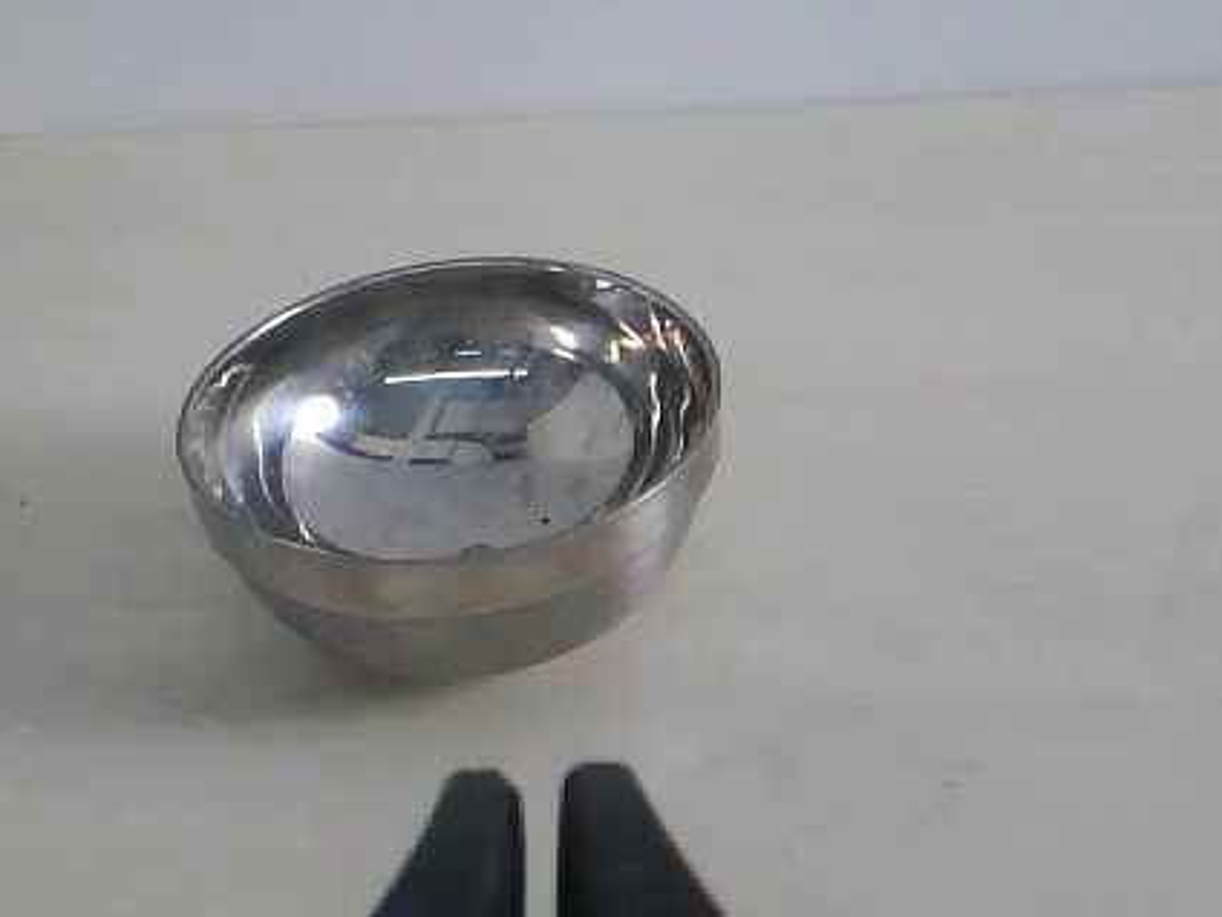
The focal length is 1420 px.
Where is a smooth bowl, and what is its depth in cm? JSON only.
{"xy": [451, 459], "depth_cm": 39.7}
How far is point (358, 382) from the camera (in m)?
0.41
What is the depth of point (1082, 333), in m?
0.49
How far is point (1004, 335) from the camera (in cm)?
49.4
